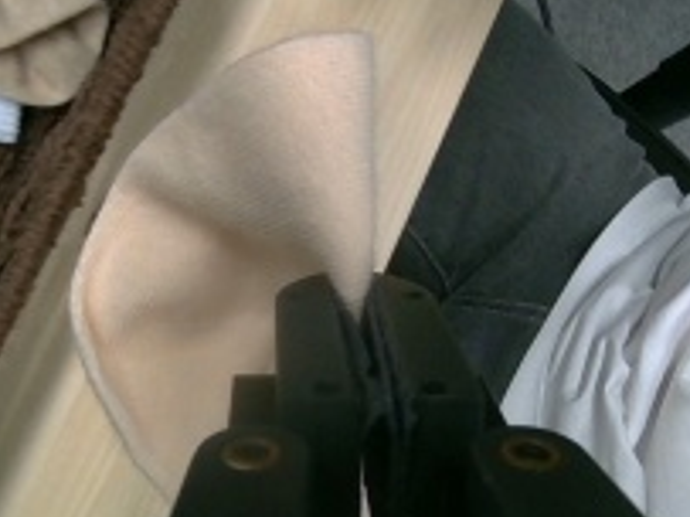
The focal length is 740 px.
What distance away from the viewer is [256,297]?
0.452 ft

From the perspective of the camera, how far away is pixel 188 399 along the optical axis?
0.140m

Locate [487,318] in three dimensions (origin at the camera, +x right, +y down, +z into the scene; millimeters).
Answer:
(90, 38, 479)

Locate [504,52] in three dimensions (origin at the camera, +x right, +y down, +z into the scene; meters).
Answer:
(0.101, -0.132, 0.491)

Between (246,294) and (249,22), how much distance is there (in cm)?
23.8

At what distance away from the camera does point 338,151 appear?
11.1cm

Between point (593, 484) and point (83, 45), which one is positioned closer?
point (593, 484)

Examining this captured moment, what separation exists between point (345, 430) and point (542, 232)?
436mm

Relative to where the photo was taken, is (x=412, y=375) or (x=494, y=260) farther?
(x=494, y=260)

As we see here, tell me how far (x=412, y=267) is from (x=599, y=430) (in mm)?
168

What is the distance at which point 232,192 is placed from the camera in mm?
124

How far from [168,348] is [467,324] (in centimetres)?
35.7

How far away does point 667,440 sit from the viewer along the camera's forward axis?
1.301 ft

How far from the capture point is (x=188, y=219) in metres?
0.132

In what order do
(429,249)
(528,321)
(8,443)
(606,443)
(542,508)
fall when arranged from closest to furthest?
(542,508) → (8,443) → (606,443) → (528,321) → (429,249)

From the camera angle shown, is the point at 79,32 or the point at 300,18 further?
the point at 300,18

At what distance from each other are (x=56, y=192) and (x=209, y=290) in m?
0.088

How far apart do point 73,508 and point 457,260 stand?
300 mm

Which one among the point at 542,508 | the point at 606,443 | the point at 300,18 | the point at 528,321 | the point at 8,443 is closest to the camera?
the point at 542,508

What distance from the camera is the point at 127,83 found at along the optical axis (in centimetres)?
20.9

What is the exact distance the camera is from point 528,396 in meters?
0.455

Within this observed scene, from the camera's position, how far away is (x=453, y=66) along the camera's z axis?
1.271ft

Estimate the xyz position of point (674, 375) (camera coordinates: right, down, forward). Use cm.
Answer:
(17.4, 6.3, 40.5)
